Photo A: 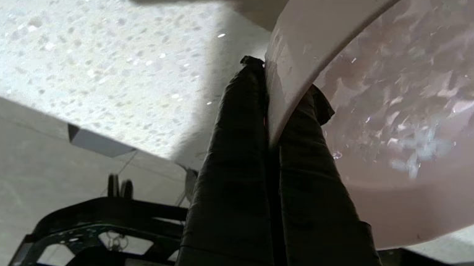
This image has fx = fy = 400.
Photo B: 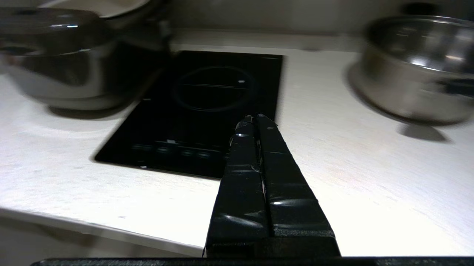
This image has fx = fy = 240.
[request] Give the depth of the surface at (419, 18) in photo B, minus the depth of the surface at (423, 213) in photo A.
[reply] 318 millimeters
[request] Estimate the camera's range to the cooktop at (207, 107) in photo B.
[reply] approximately 480 millimeters
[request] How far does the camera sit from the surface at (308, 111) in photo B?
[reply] approximately 461 millimeters
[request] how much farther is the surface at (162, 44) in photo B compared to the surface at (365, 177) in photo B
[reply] approximately 226 millimeters
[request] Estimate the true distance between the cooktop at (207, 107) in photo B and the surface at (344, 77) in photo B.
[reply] approximately 320 millimeters
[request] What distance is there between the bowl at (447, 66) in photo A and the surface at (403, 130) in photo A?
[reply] approximately 31 millimeters
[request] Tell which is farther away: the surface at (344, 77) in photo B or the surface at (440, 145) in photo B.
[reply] the surface at (344, 77) in photo B
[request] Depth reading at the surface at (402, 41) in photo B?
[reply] approximately 514 millimeters
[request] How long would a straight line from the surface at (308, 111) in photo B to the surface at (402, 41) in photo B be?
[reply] approximately 279 millimeters
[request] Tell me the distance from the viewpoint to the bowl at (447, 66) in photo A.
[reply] approximately 150 millimeters
